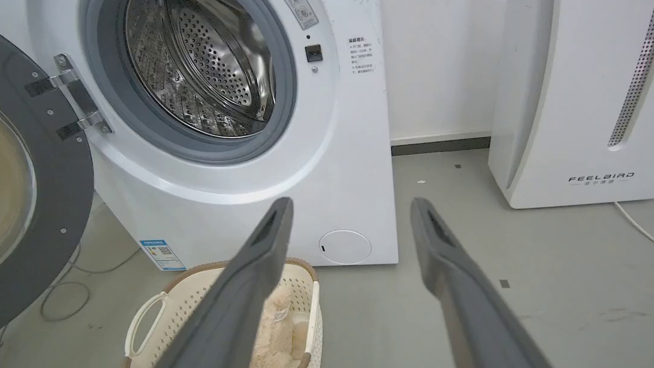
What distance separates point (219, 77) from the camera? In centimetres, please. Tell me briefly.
Estimated at 85.3 cm.
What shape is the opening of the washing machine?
Round
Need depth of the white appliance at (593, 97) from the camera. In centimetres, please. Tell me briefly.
Estimated at 52.0 cm.
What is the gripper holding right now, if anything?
Nothing, it's empty
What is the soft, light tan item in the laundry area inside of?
A basket
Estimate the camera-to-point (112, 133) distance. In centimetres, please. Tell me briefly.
Depth: 56.2 cm.
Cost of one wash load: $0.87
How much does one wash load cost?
One wash load costs $0.87.
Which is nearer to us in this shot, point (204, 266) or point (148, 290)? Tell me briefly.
Point (204, 266), I think.
